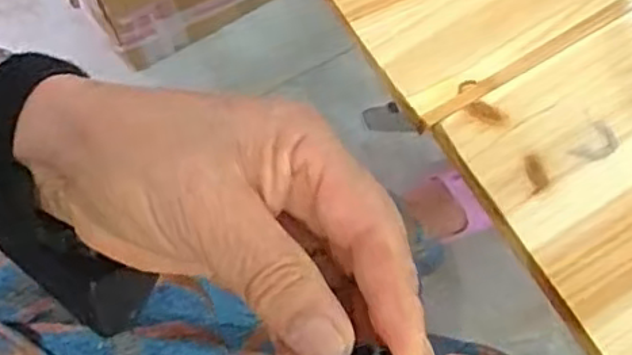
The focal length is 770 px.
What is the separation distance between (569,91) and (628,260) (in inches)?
3.30

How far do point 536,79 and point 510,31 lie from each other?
2.8cm

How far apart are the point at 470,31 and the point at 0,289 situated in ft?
1.073

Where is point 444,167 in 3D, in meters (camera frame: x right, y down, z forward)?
(0.196, -0.017, 1.166)

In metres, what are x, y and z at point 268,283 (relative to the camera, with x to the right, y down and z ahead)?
(-0.013, 0.030, 0.221)

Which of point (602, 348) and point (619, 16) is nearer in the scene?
point (602, 348)

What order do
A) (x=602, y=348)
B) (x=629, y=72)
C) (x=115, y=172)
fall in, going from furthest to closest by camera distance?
(x=629, y=72)
(x=602, y=348)
(x=115, y=172)

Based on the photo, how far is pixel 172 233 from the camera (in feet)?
0.738

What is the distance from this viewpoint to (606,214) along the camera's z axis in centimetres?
34.3

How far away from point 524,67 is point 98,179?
0.226 metres

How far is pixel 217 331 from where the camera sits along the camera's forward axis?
1.804 feet

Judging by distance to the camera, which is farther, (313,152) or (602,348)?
(602,348)

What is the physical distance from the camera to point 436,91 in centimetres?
36.4

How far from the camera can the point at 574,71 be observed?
0.369 m

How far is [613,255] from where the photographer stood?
1.106 feet

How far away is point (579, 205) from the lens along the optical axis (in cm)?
34.4

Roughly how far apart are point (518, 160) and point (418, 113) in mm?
51

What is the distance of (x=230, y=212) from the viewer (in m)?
0.223

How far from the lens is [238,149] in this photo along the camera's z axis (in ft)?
0.748

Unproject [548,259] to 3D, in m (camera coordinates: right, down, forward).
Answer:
(0.101, 0.035, 0.335)

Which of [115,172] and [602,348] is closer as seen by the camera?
[115,172]

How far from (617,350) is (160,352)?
11.17 inches

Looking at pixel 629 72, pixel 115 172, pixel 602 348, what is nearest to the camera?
pixel 115 172
